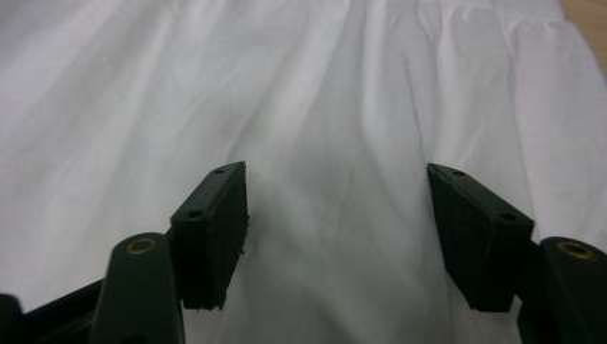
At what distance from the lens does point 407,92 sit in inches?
5.41

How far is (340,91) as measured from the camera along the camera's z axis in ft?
0.451

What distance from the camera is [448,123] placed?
0.132 metres

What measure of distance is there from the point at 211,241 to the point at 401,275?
2.06 inches

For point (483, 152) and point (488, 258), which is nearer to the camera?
point (488, 258)

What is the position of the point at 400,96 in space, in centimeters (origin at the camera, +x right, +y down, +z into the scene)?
(4.2, -3.3, 13.6)

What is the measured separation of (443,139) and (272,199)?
0.252 ft

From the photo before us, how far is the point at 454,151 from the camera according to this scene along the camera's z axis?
0.121 m

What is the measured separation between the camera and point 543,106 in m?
0.137

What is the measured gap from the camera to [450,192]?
8.6cm

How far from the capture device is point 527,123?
0.436ft

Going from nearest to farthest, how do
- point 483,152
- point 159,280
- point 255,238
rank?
point 159,280 < point 255,238 < point 483,152

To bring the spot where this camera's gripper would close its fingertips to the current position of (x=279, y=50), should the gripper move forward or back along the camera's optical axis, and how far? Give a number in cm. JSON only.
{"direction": "forward", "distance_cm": 3.8}

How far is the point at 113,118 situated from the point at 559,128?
191 mm

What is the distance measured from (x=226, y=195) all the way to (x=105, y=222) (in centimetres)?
6.6

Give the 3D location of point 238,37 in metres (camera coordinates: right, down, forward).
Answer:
(-0.032, -0.066, 0.154)

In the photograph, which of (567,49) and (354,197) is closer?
(354,197)

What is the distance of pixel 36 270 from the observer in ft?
0.341

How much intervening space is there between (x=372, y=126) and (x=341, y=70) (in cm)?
3.3

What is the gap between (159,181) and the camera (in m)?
0.123

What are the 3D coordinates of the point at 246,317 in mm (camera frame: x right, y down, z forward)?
(-15, 40, 85)

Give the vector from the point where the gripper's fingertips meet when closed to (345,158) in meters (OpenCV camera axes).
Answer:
(0.008, -0.012, 0.012)

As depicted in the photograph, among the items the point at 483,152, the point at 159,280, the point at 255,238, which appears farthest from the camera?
the point at 483,152

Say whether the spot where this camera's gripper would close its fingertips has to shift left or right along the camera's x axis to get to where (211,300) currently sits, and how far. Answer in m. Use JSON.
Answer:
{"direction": "left", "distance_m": 0.030}

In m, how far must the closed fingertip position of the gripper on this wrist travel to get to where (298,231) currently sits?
0.025

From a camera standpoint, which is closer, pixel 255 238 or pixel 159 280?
pixel 159 280

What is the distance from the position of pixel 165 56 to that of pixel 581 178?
187mm
